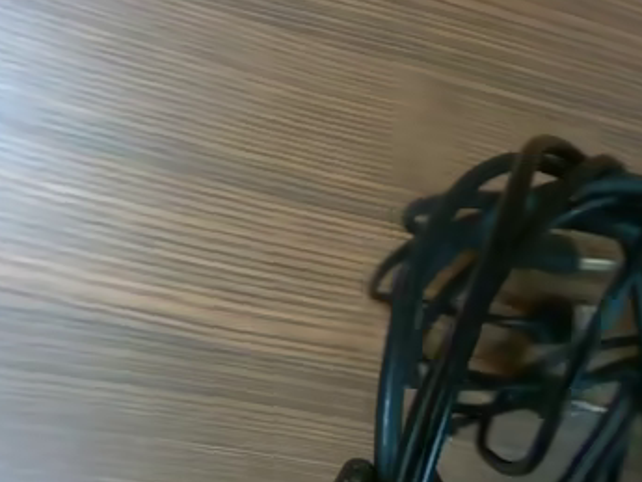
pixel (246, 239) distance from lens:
19.8 centimeters
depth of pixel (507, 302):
20.3 centimeters
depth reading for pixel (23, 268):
19.4 centimeters
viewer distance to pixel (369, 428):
20.3 centimeters
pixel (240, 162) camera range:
19.7 centimeters
